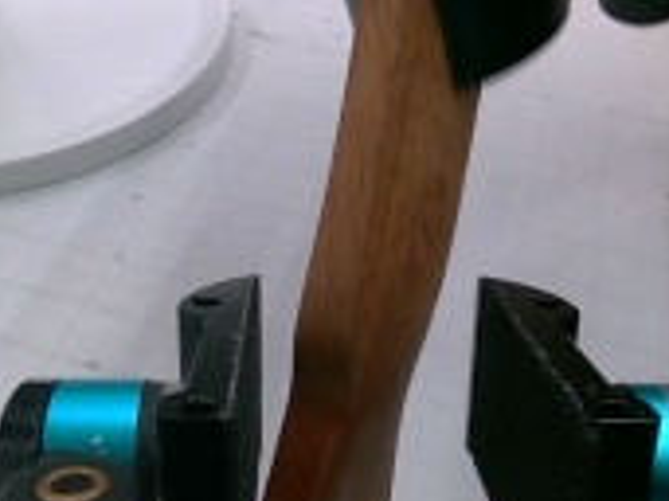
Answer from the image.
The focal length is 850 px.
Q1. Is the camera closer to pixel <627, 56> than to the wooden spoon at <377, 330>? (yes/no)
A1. no

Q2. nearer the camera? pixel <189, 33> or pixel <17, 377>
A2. pixel <17, 377>

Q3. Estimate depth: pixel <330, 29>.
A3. 14.4 inches

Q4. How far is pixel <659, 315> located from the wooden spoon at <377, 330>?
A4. 8.2 inches

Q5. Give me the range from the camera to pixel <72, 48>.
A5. 12.4 inches

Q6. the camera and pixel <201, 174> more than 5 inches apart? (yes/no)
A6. yes

